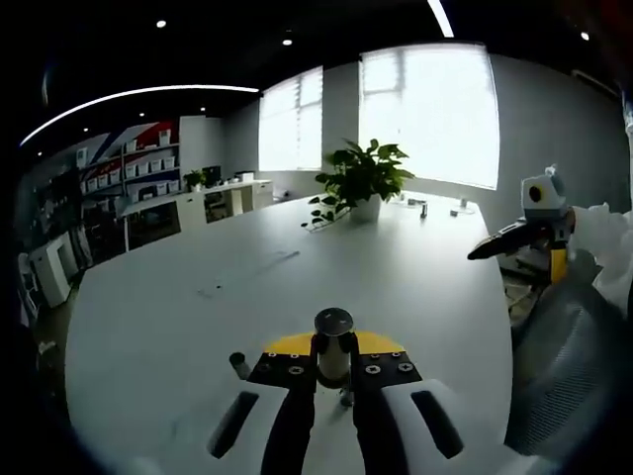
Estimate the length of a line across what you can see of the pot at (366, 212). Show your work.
Actual span ≈ 11.7 cm
Opposite edges: (353, 208), (380, 208)
Apparent span = 380 − 353 = 27 px
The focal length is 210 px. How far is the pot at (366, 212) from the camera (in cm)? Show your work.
Distance from the camera = focal length × actual span / apparent span = 210 × 11.7 / 27 = 91.0 cm
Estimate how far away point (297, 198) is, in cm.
366.7
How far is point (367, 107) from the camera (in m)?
2.315
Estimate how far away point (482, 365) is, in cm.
20.9
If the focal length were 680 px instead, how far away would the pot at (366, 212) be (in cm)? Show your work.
Distance from the camera = focal length × actual span / apparent span = 680 × 11.7 / 27 = 294.7 cm
